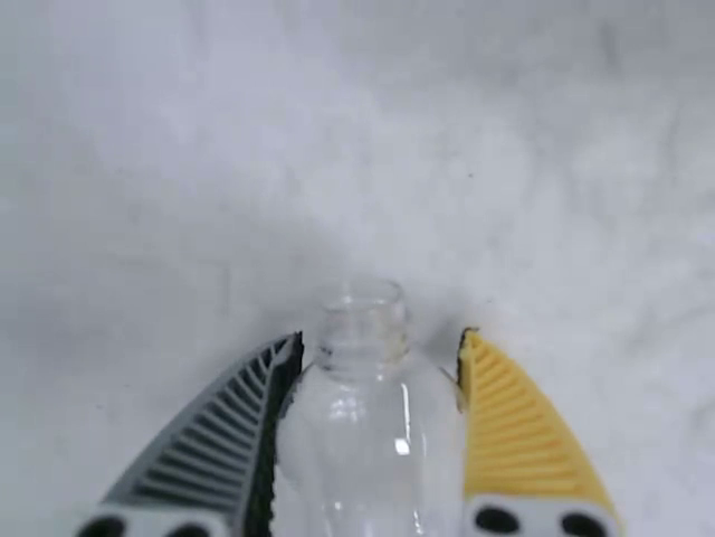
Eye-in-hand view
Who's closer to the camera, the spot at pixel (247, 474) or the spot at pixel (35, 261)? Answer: spot at pixel (247, 474)
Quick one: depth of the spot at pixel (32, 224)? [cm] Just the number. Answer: 12.7
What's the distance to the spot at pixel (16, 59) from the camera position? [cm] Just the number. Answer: 11.6
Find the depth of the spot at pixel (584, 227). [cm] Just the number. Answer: 12.6
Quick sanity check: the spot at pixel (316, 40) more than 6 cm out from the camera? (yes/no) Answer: Yes
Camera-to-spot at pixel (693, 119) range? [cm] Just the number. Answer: 11.6
